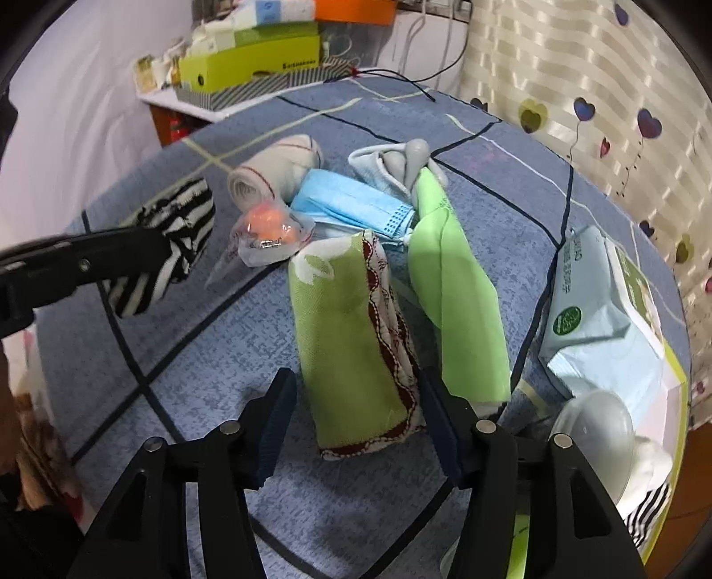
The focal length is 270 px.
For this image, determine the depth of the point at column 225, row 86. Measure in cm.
32.9 cm.

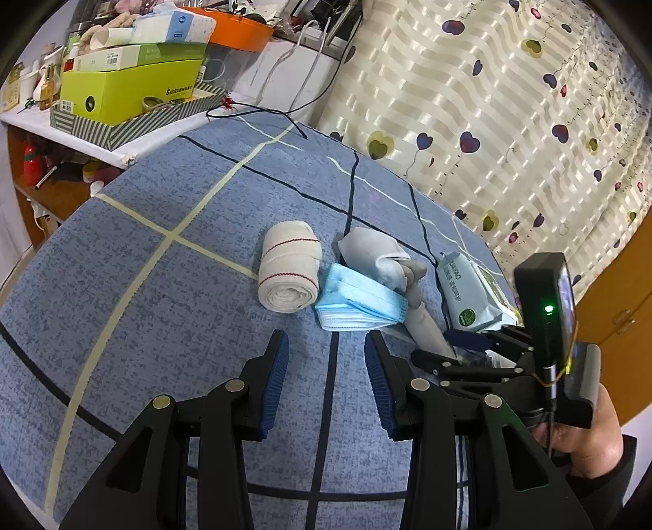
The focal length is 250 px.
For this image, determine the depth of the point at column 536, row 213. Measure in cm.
65.6 cm.

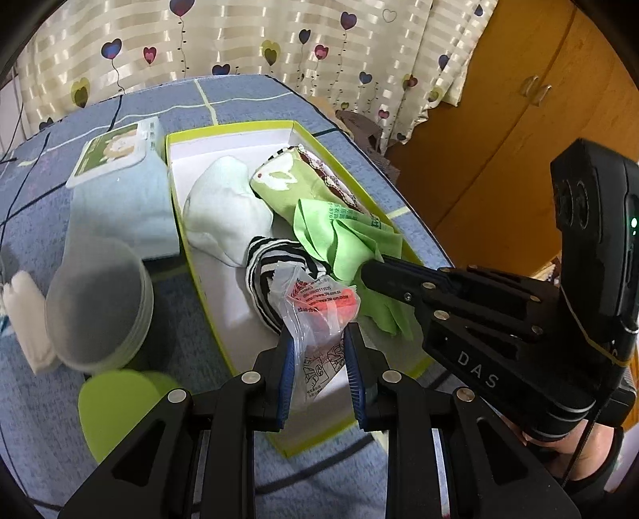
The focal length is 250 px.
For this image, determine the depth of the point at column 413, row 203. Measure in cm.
98.7 cm.

